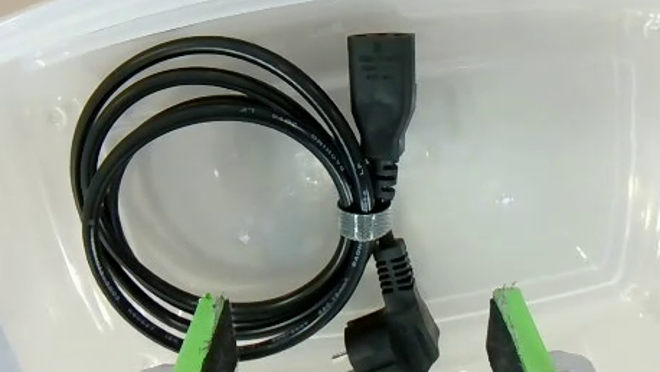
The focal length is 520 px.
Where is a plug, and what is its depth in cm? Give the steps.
Position in the image: (384, 90)
Edge pixels: (380, 33), (386, 202)
Apparent size = √((386 - 380)² + (202 - 33)²) = 169 px
True size ≈ 6.1 cm
Distance = focal length · true size / apparent size = 520 · 6.1 / 169 = 18.8 cm
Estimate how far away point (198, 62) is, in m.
0.19
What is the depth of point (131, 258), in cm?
20.2
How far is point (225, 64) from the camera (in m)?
0.19
